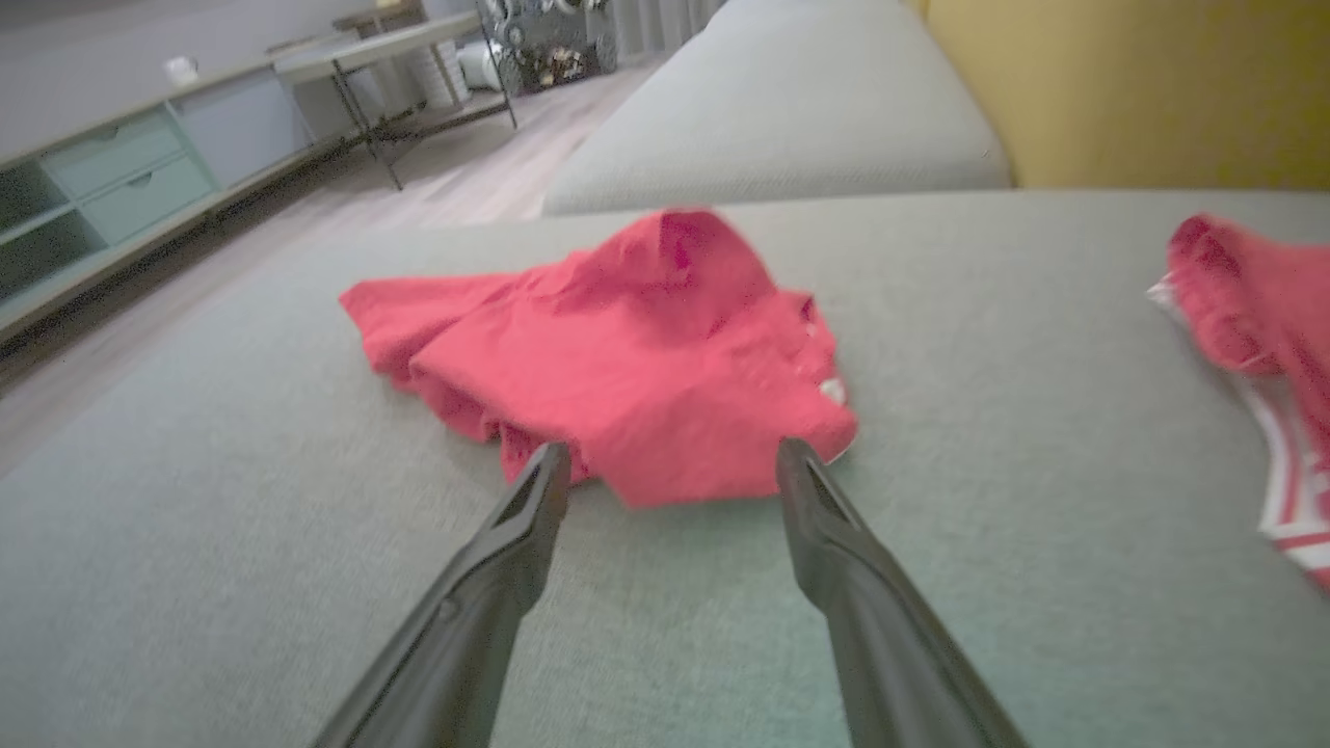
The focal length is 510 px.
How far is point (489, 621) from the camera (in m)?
0.071
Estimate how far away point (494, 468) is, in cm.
24.5
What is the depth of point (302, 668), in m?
0.203
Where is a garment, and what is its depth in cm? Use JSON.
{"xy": [623, 354], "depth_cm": 20.2}
